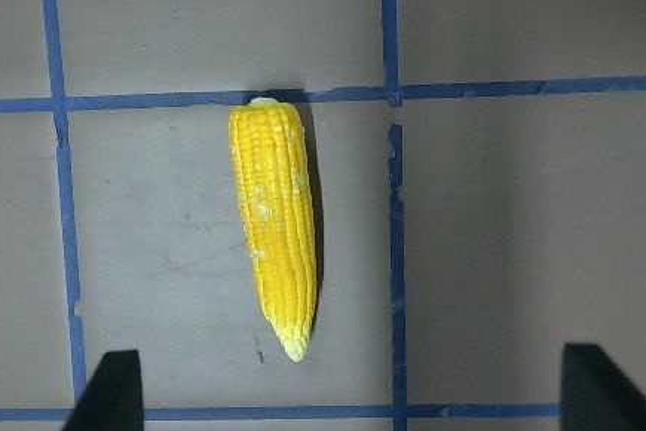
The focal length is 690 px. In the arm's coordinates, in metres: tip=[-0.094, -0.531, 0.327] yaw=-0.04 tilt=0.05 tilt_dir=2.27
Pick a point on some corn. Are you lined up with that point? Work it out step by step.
Corn: pixel (266, 133)
Going straight down, the gripper lands at: (329, 161)
Gap right in the picture ≈ -0.041 m
Gap up in the picture ≈ 0.026 m
Picture right, in the arm's axes = (cos(yaw), sin(yaw)) = (cos(-0.04), sin(-0.04)) = (0.999, -0.040)
Picture up, in the arm's axes = (-sin(yaw), cos(yaw)) = (0.040, 0.999)
Move = gap right × picture right + gap up × picture up = -0.041 × (0.999, -0.040) + 0.026 × (0.040, 0.999) = (-0.040, 0.028) m
New position = tip + move = (-0.094, -0.531) + (-0.040, 0.028) = (-0.134, -0.503) m
Length of the move = √((-0.040)² + 0.028²) = 0.049 m
Lined up (within 0.02 m)? 0.049 ≥ 0.02, so no
